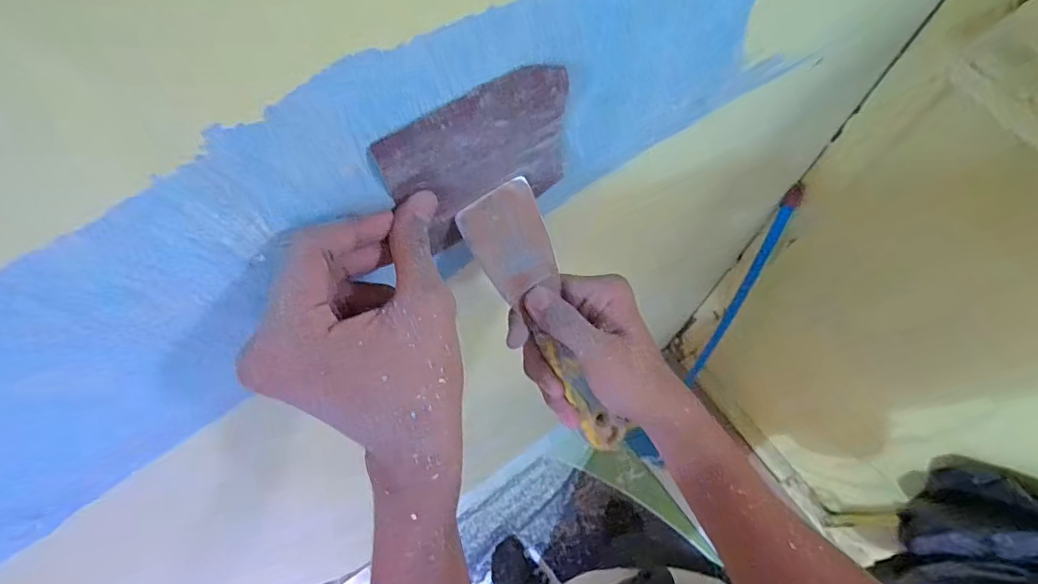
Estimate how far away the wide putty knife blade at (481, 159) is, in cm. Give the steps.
Opposite edges: (380, 178), (569, 79)
Real size parallel to the image plane ≈ 10.7 cm
Apparent size = √((569 − 380)² + (178 − 79)²) = 213 px
Focal length ≈ 490 px
Depth = focal length × real size / apparent size = 490 × 10.7 / 213 = 24.6 cm
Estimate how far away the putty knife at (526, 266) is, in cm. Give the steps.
Opposite edges: (487, 193), (614, 448)
Real size parallel to the image plane ≈ 17.8 cm
Apparent size = √((614 − 487)² + (448 − 193)²) = 285 px
Depth = focal length × real size / apparent size = 490 × 17.8 / 285 = 30.6 cm
